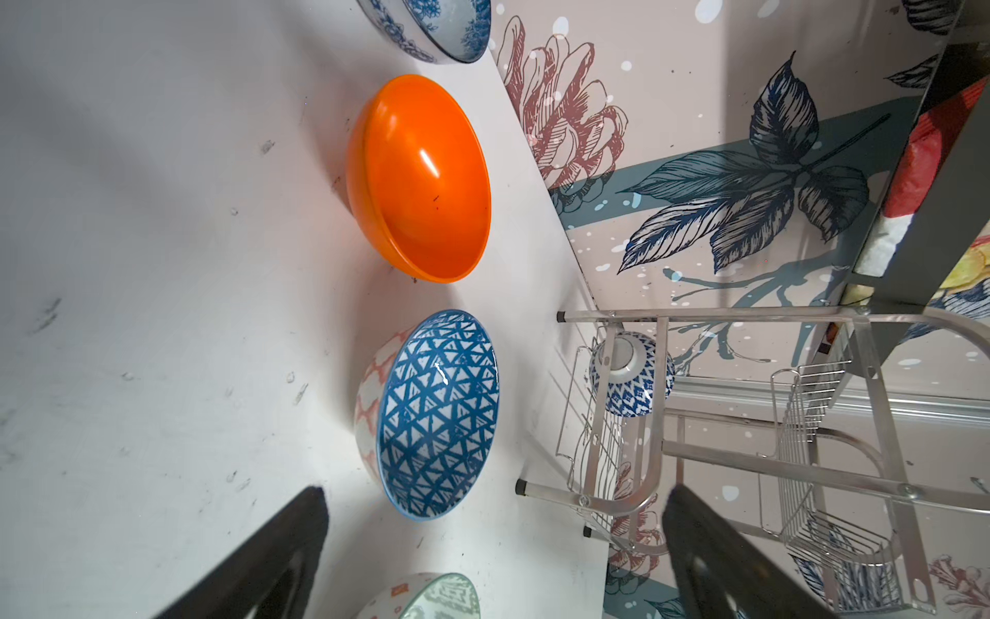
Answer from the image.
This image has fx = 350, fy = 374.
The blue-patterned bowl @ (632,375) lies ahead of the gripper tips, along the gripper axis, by 291 millimeters.
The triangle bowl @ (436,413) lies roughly 177 millimeters from the fingertips.
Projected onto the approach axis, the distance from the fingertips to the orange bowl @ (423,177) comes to 200 millimeters.
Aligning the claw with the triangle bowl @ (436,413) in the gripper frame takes 40 millimeters to the left and 101 millimeters down.
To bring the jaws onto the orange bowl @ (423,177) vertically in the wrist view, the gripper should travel 51 millimeters up.
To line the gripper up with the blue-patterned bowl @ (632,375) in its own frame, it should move 181 millimeters to the right and 188 millimeters down.
